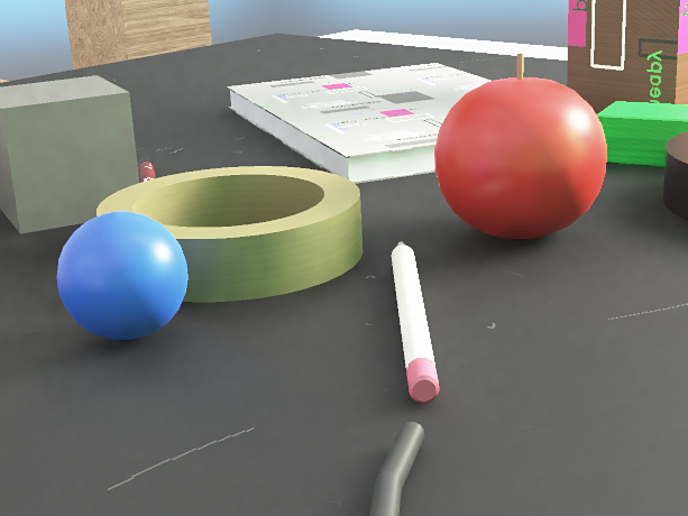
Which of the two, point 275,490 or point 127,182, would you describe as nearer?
point 275,490

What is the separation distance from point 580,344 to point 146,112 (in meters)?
0.461

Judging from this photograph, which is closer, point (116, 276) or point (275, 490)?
point (275, 490)

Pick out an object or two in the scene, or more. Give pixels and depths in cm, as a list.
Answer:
- block (58,149): 51.3 cm
- ball (121,275): 36.7 cm
- pen (414,326): 36.6 cm

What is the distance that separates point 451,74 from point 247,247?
1.241ft

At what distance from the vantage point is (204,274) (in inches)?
16.48

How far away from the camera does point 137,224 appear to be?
14.83 inches

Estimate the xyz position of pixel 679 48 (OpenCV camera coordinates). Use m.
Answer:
(0.176, -0.110, 0.612)

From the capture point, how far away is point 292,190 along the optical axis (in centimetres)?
49.3

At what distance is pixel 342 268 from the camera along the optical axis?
1.455 ft

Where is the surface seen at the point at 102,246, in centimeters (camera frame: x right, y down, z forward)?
(-7.6, -0.4, 36.9)

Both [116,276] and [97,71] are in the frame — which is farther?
[97,71]

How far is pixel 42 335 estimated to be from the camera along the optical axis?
399 millimetres

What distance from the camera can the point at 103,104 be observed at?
51.7 centimetres

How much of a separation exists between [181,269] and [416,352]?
3.40 inches

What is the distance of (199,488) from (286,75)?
2.000 ft

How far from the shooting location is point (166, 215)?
0.490 m

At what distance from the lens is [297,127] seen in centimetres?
63.1
